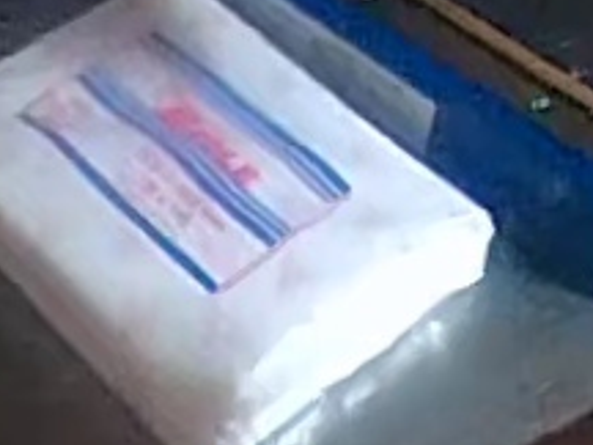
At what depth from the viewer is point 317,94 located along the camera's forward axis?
31.97 inches

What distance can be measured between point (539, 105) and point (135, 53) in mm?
211

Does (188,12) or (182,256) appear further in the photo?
(188,12)

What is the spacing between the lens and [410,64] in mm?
827

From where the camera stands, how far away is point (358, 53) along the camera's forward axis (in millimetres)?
830

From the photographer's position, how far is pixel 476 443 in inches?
32.66

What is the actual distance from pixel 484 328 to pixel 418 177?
0.289ft

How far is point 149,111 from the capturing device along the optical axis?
0.800 m

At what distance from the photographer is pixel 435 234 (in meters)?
0.778

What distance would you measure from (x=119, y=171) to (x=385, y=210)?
0.135 m

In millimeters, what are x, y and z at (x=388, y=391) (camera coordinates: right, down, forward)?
(48, 88, 815)

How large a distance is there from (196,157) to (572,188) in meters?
0.190

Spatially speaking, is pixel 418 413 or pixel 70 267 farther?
pixel 418 413

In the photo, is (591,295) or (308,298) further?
(591,295)

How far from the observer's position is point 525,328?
0.818m

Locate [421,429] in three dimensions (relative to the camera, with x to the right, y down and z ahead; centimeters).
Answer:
(6.5, 10.9, 82.4)

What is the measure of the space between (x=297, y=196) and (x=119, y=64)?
121 mm

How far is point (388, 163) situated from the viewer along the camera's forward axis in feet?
2.606

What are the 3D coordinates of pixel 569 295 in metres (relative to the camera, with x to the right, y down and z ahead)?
(0.141, 0.038, 0.815)

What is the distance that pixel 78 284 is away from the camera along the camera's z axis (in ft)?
2.420

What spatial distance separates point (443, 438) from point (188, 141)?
0.207m
